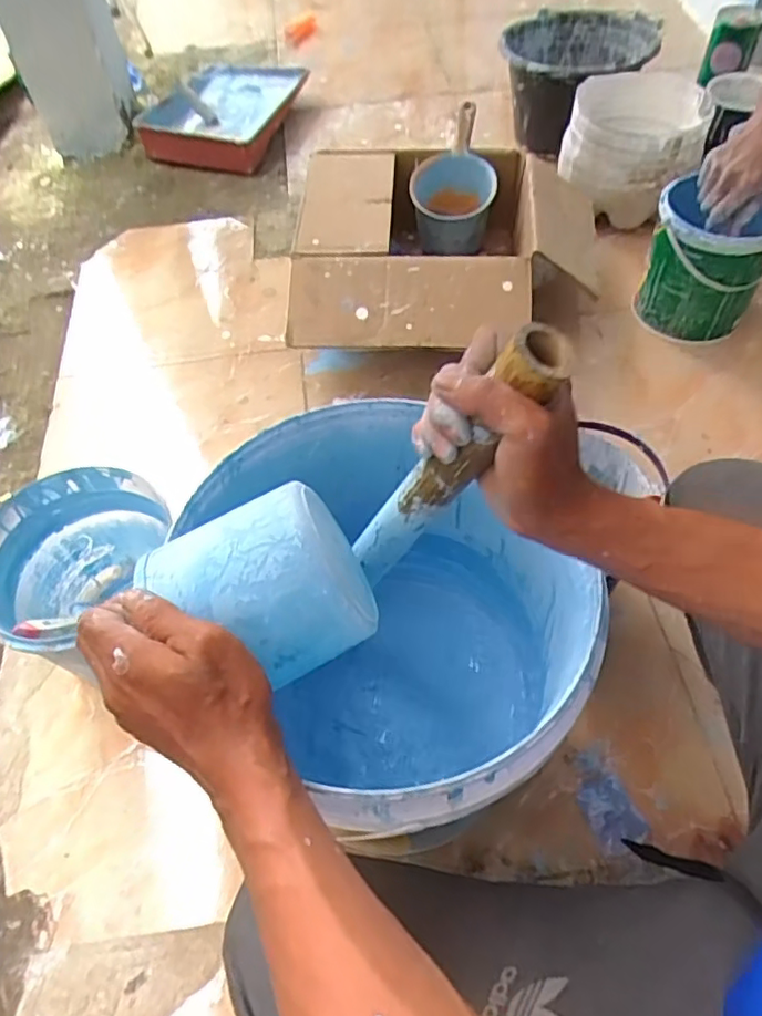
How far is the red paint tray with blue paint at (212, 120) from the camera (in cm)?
150.0
